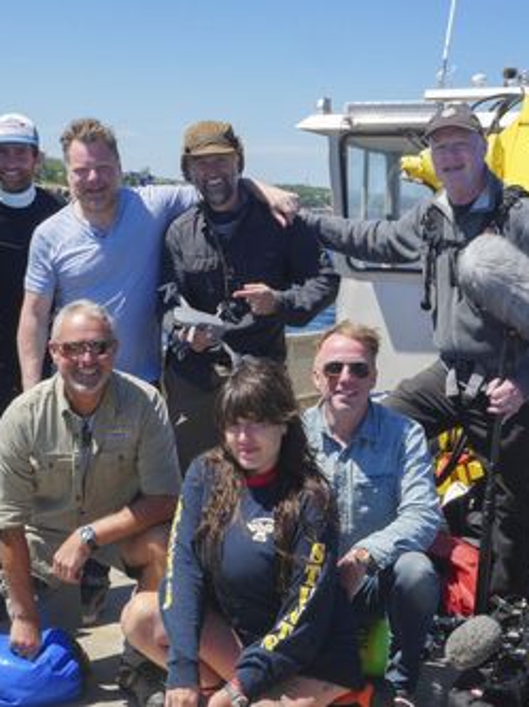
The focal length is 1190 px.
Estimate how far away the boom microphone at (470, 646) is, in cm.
387.5
